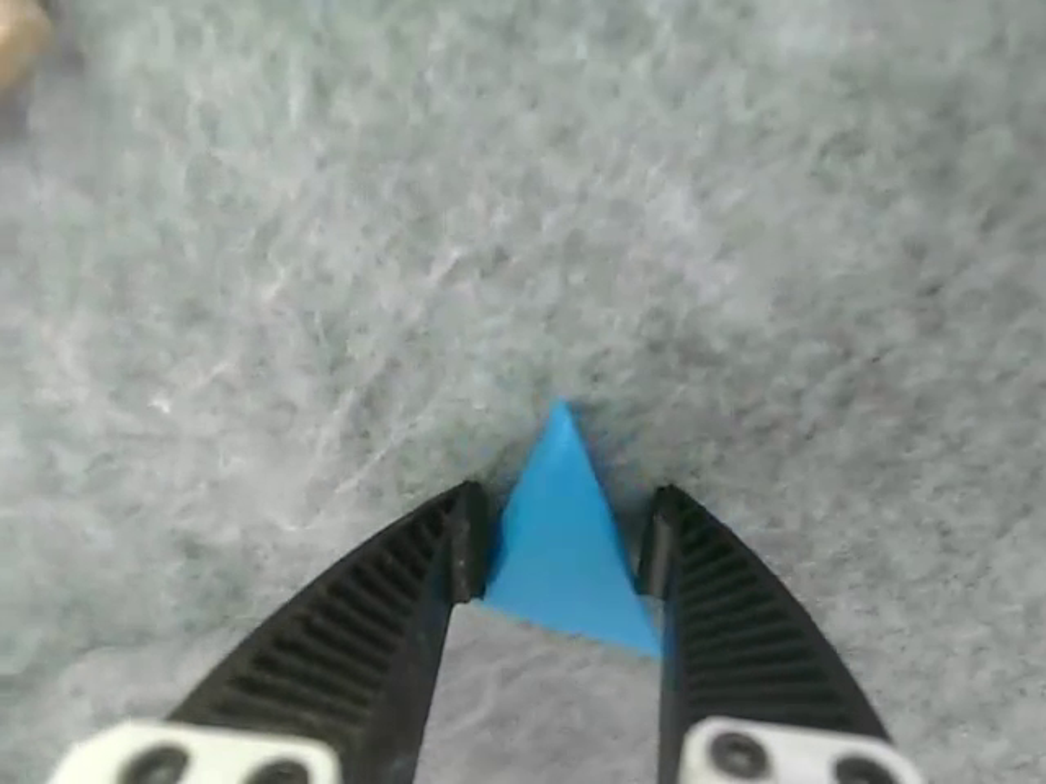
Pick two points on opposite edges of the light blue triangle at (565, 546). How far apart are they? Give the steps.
True span ≈ 2.2 cm
Opposite edges: (489, 577), (616, 526)
Span in the image = √((616 - 489)² + (577 - 526)²) = 137 px
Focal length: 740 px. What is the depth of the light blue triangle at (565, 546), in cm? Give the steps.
Depth = focal length · true span / span in the image = 740 · 2.2 / 137 = 11.9 cm
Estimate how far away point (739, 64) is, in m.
0.101
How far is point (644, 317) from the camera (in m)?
0.114
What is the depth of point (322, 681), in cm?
8.5
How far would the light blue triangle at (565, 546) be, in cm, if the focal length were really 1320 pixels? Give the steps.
Depth = focal length · true span / span in the image = 1320 · 2.2 / 137 = 21.2 cm
